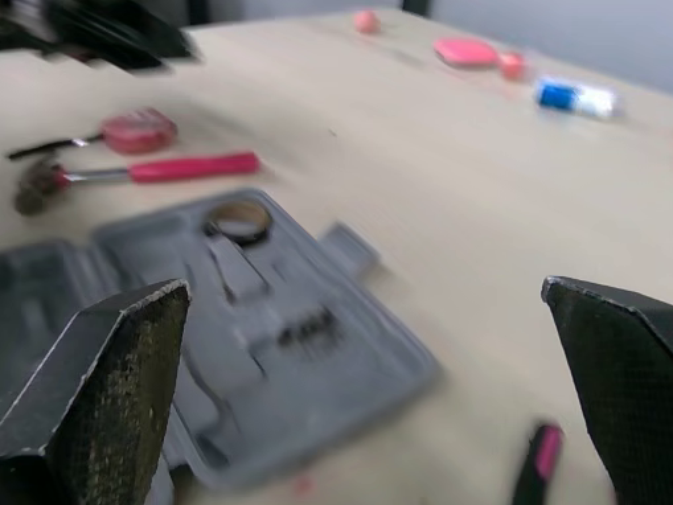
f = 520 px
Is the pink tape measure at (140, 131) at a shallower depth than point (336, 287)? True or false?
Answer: false
